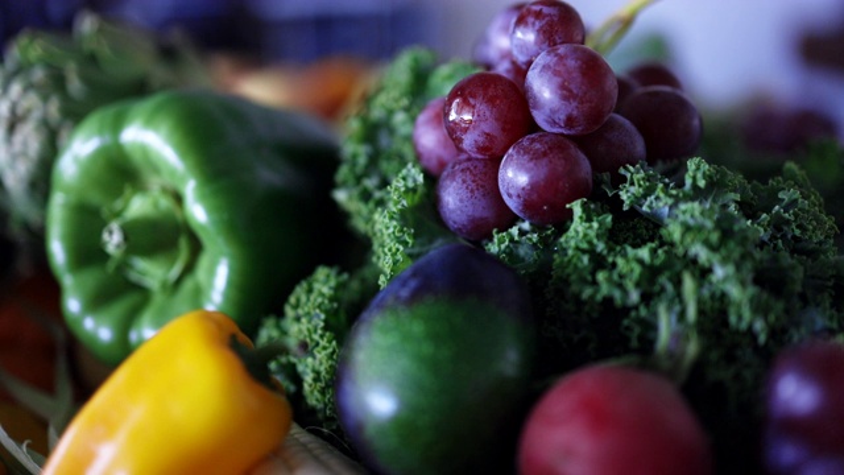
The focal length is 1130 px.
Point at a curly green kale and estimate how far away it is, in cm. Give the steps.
Location: (375, 219)
Endpoints: (298, 420), (433, 53)
Apparent size = sqrt((433 - 298)**2 + (420 - 53)**2) = 391 px
Physical size ~ 10.6 cm
Distance = focal length * physical size / apparent size = 1130 * 10.6 / 391 = 30.6 cm
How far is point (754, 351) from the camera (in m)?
0.240
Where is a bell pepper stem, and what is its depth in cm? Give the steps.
Location: (149, 238)
Endpoints: (137, 191), (160, 288)
Apparent size = sqrt((160 - 137)**2 + (288 - 191)**2) = 100 px
Physical size ~ 2.9 cm
Distance = focal length * physical size / apparent size = 1130 * 2.9 / 100 = 32.8 cm
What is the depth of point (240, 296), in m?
0.327
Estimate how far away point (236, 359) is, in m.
0.257
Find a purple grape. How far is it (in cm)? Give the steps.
Location: (543, 177)
Endpoints: (507, 203), (582, 152)
Apparent size = sqrt((582 - 507)**2 + (203 - 152)**2) = 91 px
Physical size ~ 2.1 cm
Distance = focal length * physical size / apparent size = 1130 * 2.1 / 91 = 26.1 cm
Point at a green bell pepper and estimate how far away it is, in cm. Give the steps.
Location: (183, 213)
Endpoints: (54, 271), (336, 147)
Apparent size = sqrt((336 - 54)**2 + (271 - 147)**2) = 308 px
Physical size ~ 9.3 cm
Distance = focal length * physical size / apparent size = 1130 * 9.3 / 308 = 34.1 cm
